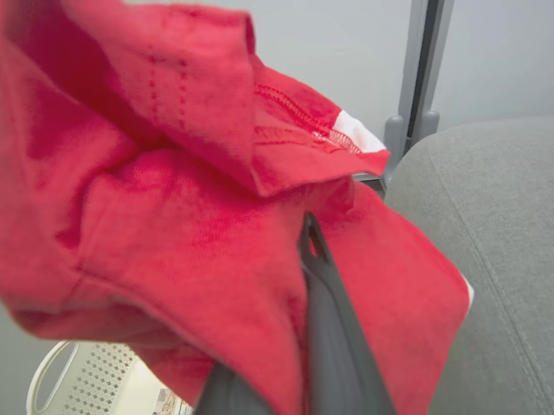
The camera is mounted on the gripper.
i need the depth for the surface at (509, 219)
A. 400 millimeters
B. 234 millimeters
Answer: B
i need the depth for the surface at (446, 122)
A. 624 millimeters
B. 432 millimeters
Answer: A
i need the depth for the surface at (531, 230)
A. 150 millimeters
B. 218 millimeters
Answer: B
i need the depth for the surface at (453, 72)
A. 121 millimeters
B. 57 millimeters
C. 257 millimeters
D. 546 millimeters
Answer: D
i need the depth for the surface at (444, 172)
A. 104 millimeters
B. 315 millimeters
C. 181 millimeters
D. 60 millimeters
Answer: B
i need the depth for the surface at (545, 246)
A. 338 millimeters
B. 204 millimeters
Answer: B
